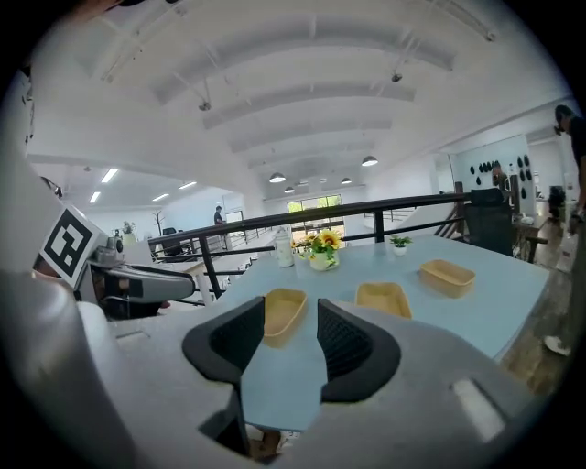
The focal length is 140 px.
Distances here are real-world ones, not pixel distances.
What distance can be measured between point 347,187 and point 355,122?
3376 mm

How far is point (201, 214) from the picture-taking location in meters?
5.367

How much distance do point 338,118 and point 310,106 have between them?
37.15 inches

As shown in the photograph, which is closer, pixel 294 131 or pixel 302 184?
pixel 294 131

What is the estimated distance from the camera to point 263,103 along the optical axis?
8.454 ft

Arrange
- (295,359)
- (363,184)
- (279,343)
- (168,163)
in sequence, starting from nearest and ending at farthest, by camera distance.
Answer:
(295,359)
(279,343)
(168,163)
(363,184)

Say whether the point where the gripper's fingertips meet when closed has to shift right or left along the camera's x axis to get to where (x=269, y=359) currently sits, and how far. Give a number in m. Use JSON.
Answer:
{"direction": "left", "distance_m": 0.031}

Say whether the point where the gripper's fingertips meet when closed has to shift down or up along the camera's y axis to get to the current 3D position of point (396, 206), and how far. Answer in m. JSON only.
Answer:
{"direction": "up", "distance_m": 0.226}

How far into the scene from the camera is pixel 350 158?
5.125 meters

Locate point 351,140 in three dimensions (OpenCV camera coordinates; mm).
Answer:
(2153, -3158, 4112)

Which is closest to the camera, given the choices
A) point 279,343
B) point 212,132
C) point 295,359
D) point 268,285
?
point 295,359

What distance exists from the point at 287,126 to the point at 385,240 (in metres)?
4.112

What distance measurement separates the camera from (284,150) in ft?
14.859

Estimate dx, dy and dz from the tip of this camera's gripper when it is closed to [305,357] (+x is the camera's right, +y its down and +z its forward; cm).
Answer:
(3.6, 18.1, 9.5)

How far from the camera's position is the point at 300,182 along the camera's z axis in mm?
6397

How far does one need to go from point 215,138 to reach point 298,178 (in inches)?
153.19

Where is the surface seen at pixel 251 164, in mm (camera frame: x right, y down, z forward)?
(-1504, -2612, 5045)

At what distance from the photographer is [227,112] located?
258.4 centimetres

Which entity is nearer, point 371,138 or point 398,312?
point 398,312

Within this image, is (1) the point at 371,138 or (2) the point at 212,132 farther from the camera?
(1) the point at 371,138

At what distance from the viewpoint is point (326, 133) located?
3.826 metres

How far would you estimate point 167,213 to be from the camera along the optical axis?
16.599ft

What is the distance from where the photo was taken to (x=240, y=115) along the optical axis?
2.797m

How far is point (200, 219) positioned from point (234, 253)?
216.91 inches

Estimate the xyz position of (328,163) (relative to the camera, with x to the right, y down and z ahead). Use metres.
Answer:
(1.651, -2.878, 5.466)

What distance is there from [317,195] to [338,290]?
671.9 centimetres

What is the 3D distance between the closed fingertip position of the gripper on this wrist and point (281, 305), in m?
0.315
